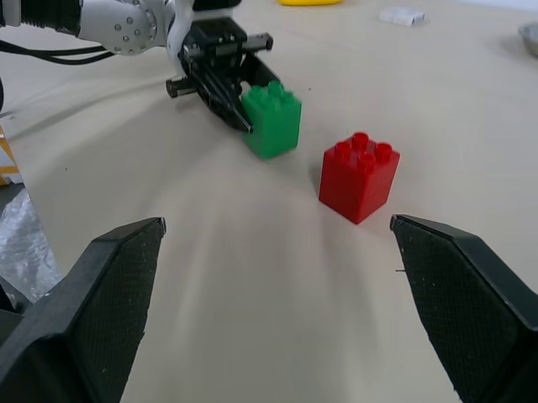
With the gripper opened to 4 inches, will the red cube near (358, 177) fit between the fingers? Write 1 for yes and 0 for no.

1

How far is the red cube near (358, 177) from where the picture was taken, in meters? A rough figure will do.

0.18

